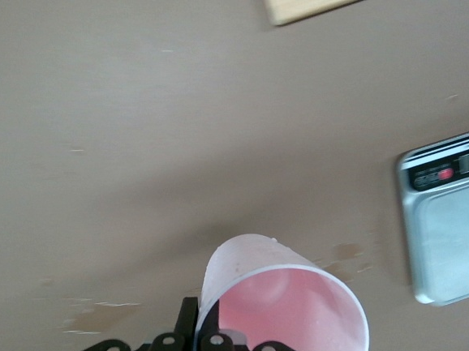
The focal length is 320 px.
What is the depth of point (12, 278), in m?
0.349
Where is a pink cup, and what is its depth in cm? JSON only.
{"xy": [276, 296], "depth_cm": 22.7}
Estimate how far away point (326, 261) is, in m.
0.393
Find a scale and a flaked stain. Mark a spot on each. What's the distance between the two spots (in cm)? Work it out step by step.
Scale: pixel (438, 172), depth ≈ 35.8 cm
Flaked stain: pixel (346, 250), depth ≈ 39.3 cm
Gap across the image ≈ 13.4 cm
Depth gap = 39.3 − 35.8 = 3.5 cm
Straight-line distance = √(gap across the image² + depth gap²) = √(13.4² + 3.5²) = 13.8 cm
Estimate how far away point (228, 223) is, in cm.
36.5
